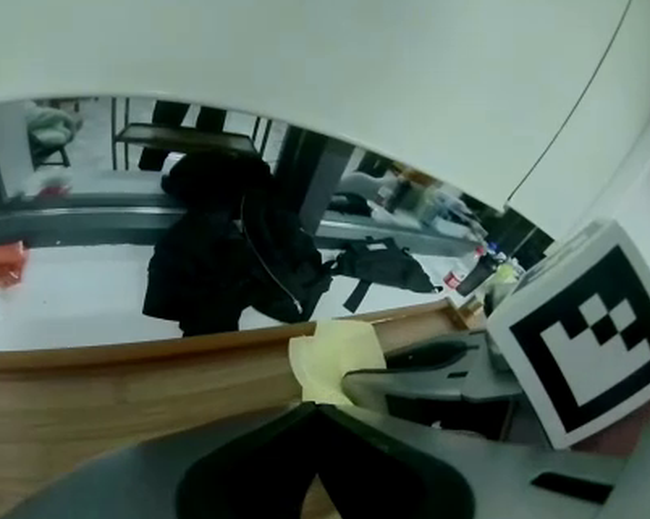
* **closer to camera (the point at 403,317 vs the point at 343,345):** point at 343,345
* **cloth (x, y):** 335,358
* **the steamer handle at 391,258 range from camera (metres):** not in view
